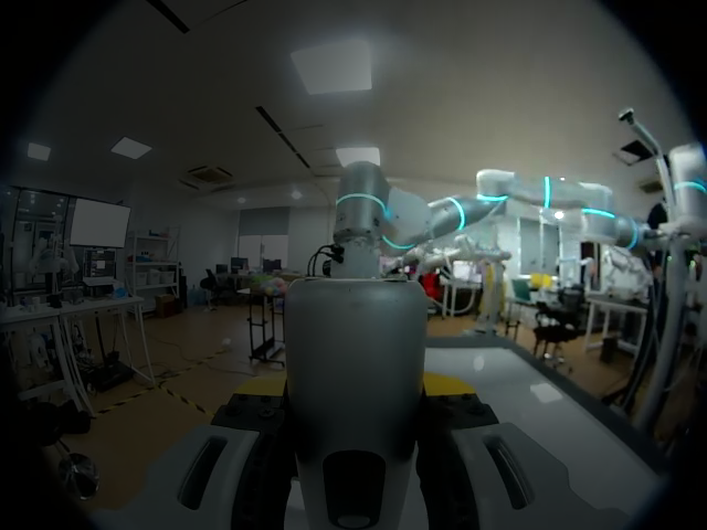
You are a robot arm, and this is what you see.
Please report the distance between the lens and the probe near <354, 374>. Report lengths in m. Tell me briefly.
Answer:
Close to 0.069 m.
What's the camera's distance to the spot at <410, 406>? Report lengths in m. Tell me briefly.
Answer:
I'd estimate 0.074 m.
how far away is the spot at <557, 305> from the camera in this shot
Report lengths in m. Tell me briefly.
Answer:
Maybe 1.620 m.
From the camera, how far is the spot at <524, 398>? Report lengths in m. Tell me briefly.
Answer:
Close to 0.343 m.
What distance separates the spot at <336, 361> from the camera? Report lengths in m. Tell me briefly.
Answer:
0.069 m or so.
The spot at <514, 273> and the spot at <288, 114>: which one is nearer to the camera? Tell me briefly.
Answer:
It's the spot at <288, 114>.
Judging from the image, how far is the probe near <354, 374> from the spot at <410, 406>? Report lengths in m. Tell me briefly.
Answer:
Somewhere around 0.027 m.
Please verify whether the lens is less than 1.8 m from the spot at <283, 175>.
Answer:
No
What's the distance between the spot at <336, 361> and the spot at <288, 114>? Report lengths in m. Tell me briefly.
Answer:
That's roughly 2.709 m.
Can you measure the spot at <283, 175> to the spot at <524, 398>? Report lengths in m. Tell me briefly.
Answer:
The distance is about 4.369 m.
